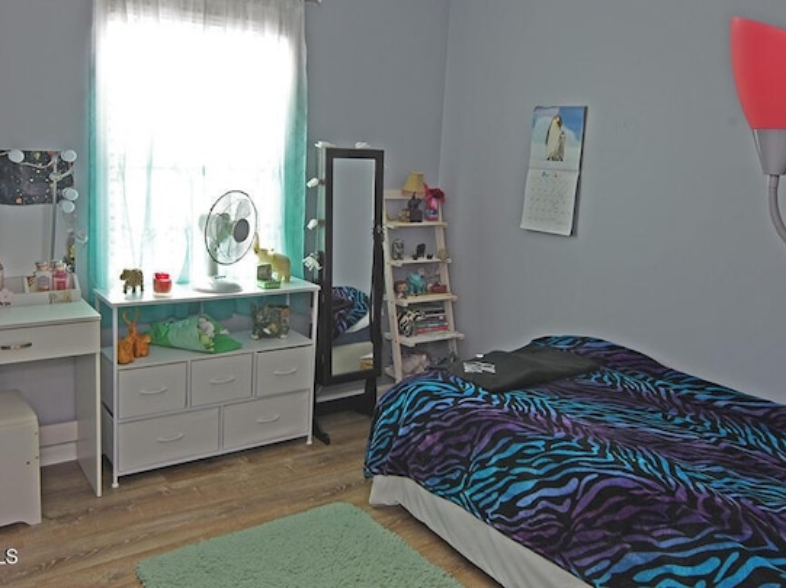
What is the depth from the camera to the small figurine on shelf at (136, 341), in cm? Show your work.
Edges: (133, 311), (133, 362)
Real size across the line of sight ≈ 23.2 cm
Size in pixels = 362 − 311 = 51 px
Focal length ≈ 710 px
Distance = focal length × real size / size in pixels = 710 × 23.2 / 51 = 323.0 cm
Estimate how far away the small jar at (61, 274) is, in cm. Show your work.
Edges: (60, 261), (61, 290)
Real size across the line of sight ≈ 13.1 cm
Size in pixels = √((61 − 60)² + (290 − 261)²) = 29 px
Distance = focal length × real size / size in pixels = 710 × 13.1 / 29 = 320.7 cm
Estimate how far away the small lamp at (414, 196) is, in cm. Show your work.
Edges: (414, 171), (414, 222)
Real size across the line of sight ≈ 29.9 cm
Size in pixels = 222 − 171 = 51 px
Distance = focal length × real size / size in pixels = 710 × 29.9 / 51 = 416.3 cm
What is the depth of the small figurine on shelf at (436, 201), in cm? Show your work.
Edges: (435, 187), (434, 220)
Real size across the line of sight ≈ 20.3 cm
Size in pixels = √((435 − 434)² + (220 − 187)²) = 33 px
Distance = focal length × real size / size in pixels = 710 × 20.3 / 33 = 436.8 cm
